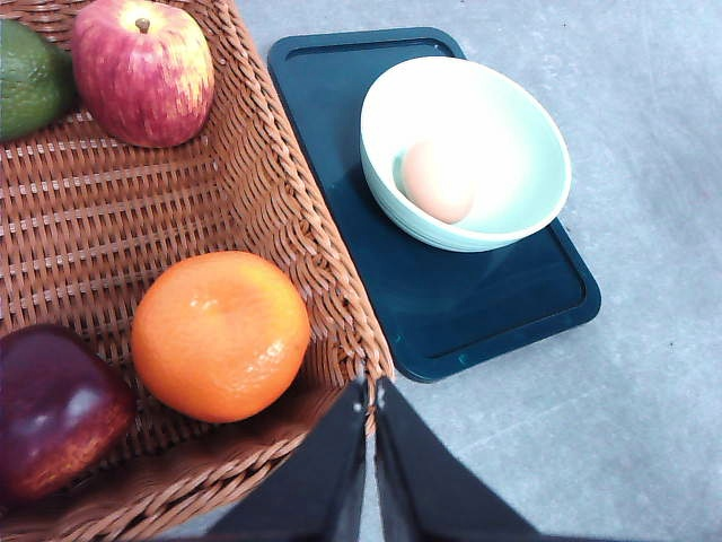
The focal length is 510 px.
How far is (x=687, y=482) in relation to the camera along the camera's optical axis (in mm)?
321

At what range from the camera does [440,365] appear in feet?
1.004

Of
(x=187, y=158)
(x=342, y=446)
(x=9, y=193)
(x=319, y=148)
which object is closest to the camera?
(x=342, y=446)

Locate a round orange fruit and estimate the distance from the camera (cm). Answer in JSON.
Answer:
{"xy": [220, 335], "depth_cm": 21.3}

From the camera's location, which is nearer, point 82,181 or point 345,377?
point 345,377

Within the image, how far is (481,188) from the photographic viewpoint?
1.197 feet

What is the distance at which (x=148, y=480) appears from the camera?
20.1 cm

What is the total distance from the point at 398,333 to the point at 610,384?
0.148 meters

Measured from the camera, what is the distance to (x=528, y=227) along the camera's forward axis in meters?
0.297

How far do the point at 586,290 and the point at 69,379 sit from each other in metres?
0.311

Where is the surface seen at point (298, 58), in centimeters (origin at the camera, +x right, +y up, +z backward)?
(-5.8, 15.9, -38.5)

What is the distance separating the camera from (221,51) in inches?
11.89

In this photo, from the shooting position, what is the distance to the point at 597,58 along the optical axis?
0.496 m

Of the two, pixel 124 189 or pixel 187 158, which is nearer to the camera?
pixel 124 189

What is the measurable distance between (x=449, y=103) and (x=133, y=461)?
291 millimetres

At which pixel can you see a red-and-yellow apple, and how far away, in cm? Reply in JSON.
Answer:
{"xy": [142, 70], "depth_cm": 25.3}

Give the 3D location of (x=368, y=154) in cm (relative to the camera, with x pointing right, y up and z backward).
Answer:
(-0.4, 6.7, -29.6)

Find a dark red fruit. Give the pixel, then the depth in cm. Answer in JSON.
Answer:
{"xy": [51, 412], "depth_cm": 18.7}

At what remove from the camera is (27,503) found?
0.186 m

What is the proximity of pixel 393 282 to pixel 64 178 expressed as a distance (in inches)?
7.68
